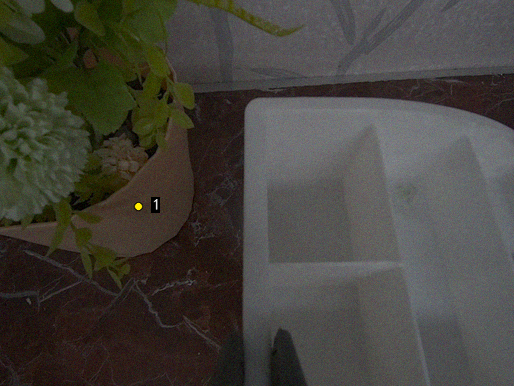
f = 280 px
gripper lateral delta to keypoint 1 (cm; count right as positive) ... -9.9
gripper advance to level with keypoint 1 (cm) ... 13.6
